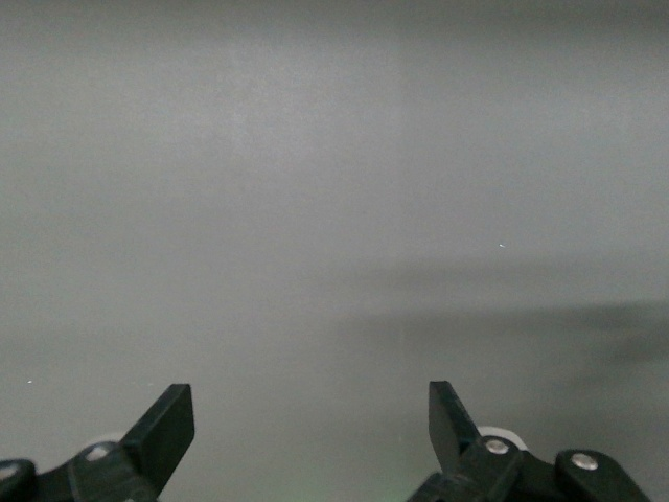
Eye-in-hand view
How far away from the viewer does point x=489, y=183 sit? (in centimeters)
53.8 cm

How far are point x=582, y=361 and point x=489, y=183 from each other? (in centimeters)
29.8 cm

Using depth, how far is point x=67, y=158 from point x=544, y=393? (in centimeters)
75.6 cm

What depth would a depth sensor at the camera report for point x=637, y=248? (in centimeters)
55.1 cm

